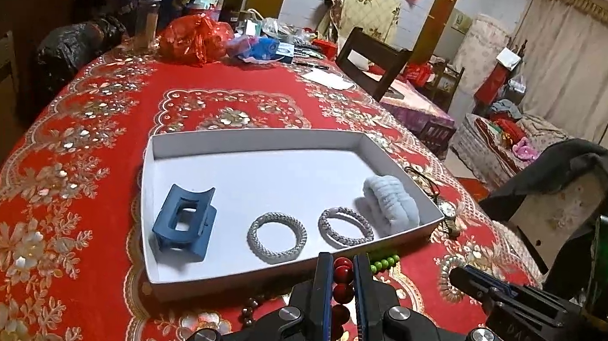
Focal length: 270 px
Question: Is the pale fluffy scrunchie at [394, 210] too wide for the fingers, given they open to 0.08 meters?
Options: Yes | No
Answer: No

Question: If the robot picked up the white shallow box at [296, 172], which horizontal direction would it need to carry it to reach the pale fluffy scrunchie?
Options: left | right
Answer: right

